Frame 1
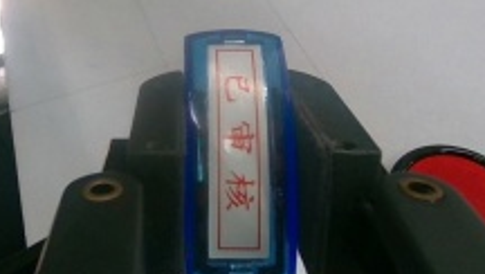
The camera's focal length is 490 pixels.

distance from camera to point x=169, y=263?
0.078m.
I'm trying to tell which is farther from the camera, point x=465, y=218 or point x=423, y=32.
Point x=423, y=32.
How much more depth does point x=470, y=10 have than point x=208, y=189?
0.282m.
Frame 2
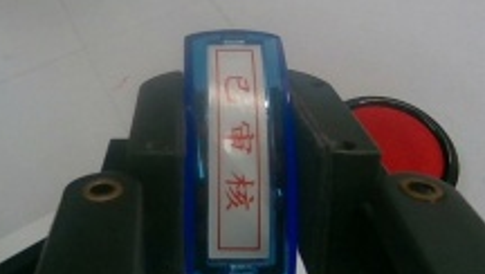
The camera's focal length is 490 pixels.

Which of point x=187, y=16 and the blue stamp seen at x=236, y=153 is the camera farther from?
Point x=187, y=16.
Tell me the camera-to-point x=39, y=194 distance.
0.253m.
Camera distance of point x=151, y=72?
0.296m.
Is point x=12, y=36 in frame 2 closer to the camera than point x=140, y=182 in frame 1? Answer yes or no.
No.
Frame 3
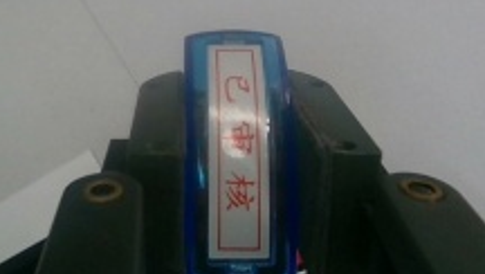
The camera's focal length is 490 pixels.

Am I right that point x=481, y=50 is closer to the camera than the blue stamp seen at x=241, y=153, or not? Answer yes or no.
No.
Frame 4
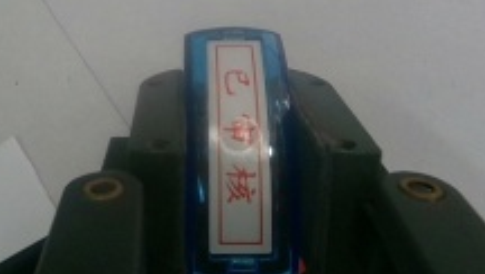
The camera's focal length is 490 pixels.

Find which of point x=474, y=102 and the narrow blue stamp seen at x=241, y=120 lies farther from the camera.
Point x=474, y=102.
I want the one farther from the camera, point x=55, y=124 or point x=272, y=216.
Point x=55, y=124.
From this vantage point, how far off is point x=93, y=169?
0.151m.
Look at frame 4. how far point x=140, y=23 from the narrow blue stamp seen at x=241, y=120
0.097m.
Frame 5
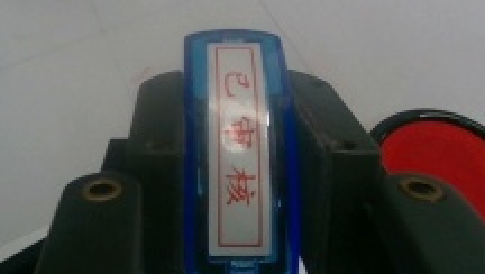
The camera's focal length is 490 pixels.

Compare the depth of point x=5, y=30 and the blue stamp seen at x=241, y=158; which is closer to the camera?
The blue stamp seen at x=241, y=158.
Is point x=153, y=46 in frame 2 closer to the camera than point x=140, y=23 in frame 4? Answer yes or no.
No.
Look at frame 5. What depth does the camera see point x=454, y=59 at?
0.265m.
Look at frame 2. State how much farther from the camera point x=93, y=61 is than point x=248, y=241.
0.221m.
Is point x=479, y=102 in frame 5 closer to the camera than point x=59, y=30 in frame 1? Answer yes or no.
Yes.
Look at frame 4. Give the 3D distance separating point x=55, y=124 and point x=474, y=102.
0.133m.
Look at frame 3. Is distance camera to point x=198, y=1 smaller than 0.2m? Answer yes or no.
No.
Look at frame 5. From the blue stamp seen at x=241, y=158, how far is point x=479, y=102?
0.208m.
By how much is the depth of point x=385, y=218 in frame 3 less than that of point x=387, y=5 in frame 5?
0.212m.
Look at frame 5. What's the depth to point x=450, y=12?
0.281m.
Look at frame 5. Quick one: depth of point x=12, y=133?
0.244m.
